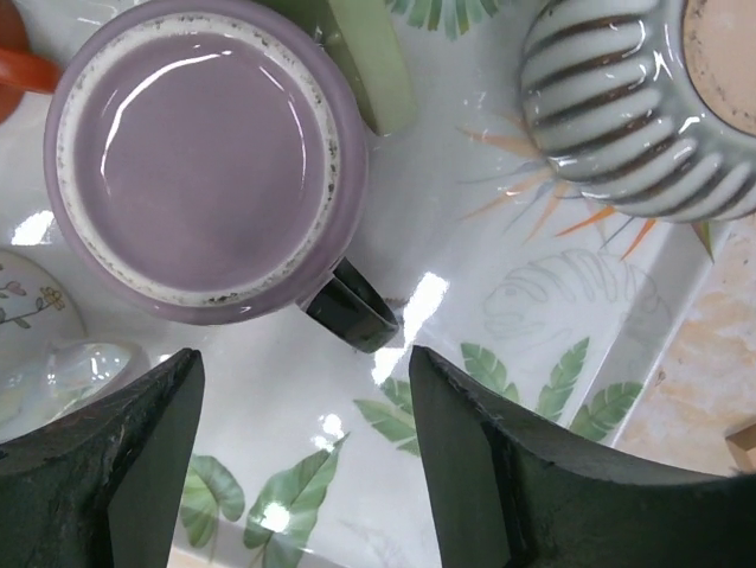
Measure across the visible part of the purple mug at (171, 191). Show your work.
Actual span ≈ 7.9 cm
Opposite edges: (55, 211), (366, 158)
Apparent span = √((366 − 55)² + (211 − 158)²) = 315 px
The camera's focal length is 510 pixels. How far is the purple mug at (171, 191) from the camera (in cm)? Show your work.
Distance from the camera = focal length × actual span ÷ apparent span = 510 × 7.9 ÷ 315 = 12.8 cm
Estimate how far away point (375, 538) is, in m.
0.238
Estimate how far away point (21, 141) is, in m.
0.211
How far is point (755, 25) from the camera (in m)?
0.124
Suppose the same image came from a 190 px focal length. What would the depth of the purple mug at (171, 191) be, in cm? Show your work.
Distance from the camera = focal length × actual span ÷ apparent span = 190 × 7.9 ÷ 315 = 4.8 cm
